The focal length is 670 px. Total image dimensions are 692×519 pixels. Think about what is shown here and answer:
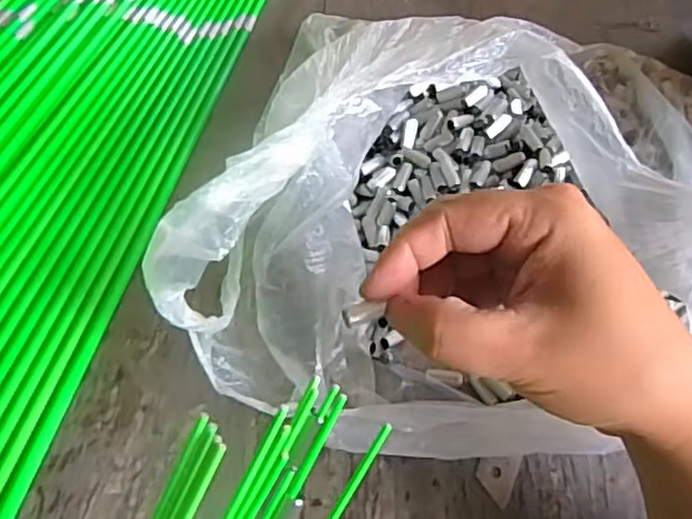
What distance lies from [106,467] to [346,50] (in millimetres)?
236

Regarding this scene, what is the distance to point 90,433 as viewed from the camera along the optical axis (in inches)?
13.55

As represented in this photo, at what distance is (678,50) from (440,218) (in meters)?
0.35

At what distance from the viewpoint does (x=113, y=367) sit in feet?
1.18

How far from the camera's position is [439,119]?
0.39 metres

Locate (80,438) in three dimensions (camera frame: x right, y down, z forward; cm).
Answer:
(-12.0, 8.0, 34.3)

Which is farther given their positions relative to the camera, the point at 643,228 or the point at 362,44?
the point at 362,44

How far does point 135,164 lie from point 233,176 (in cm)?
20.0

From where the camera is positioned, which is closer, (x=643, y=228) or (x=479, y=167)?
(x=643, y=228)

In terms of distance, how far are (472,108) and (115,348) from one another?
9.16 inches

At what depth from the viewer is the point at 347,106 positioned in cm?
36.3

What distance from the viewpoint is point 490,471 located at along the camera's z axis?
12.87 inches

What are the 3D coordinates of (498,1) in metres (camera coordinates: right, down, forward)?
(0.121, -0.204, 0.500)

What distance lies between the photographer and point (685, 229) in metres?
0.32

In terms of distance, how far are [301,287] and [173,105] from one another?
0.20m

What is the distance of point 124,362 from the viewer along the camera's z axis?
1.187 feet

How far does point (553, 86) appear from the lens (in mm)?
353

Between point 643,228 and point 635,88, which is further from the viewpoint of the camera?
point 635,88

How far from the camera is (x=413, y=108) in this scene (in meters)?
0.39

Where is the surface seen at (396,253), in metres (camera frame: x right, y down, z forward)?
(0.018, -0.003, 0.230)
